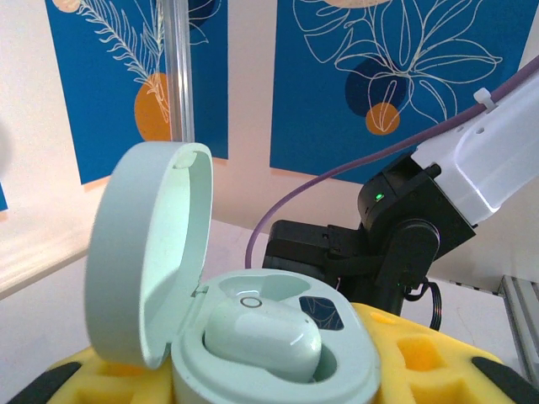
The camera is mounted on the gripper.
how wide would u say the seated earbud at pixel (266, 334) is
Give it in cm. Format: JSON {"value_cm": 1.5}
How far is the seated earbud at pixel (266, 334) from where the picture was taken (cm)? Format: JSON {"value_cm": 6.6}
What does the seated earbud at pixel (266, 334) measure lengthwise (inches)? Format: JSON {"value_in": 1.0}
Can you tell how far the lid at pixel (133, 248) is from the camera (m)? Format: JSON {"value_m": 0.057}
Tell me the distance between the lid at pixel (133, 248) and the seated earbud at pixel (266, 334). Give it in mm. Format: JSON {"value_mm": 31}
